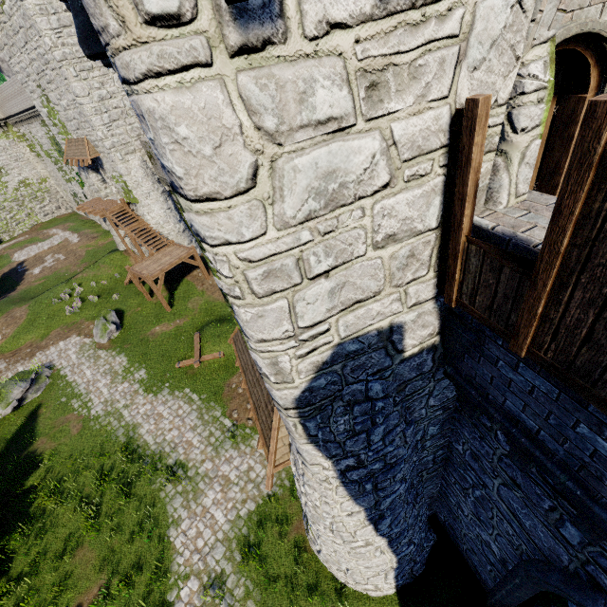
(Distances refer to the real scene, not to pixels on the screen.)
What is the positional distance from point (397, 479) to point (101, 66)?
27883mm

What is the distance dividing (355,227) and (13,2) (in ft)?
91.4

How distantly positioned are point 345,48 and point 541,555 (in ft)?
26.9

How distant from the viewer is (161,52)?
1857mm

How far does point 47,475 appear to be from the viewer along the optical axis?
14.5 metres

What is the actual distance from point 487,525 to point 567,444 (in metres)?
5.37

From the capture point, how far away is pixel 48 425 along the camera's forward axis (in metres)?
16.9

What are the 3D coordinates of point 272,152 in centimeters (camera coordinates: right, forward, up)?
(-24, 236, 118)

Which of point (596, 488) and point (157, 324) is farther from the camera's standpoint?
point (157, 324)

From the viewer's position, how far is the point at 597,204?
200 centimetres

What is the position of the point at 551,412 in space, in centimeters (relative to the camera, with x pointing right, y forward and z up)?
(273, 334, -120)

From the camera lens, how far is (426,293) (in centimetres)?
397

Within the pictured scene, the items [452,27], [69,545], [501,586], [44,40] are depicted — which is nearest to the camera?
[452,27]

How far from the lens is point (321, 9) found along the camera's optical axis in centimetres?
201

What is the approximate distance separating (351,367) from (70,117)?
28787 millimetres

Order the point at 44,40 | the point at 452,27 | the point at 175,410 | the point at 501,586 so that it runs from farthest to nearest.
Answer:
the point at 44,40 > the point at 175,410 > the point at 501,586 > the point at 452,27

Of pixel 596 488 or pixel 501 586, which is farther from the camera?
pixel 501 586

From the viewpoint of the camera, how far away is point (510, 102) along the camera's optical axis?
113 inches

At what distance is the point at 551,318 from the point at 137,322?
2480 cm

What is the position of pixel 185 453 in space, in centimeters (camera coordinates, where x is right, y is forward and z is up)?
(-542, 1394, -690)

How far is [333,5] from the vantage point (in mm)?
2018

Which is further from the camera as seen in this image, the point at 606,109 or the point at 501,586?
the point at 501,586

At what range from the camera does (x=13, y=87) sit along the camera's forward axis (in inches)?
1249
